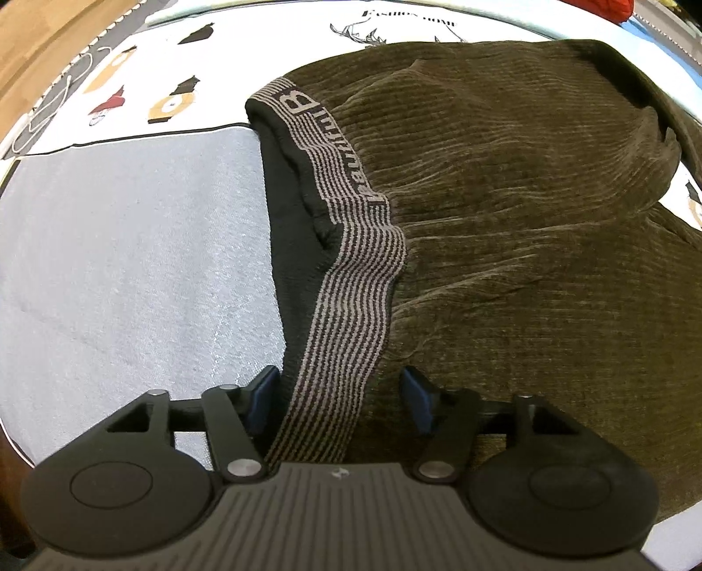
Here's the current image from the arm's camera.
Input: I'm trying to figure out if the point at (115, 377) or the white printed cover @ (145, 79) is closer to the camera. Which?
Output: point at (115, 377)
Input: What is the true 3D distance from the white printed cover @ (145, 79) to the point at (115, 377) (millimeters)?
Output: 366
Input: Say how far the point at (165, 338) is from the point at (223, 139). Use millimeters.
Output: 168
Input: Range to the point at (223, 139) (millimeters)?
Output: 241
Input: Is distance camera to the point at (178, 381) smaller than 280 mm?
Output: yes
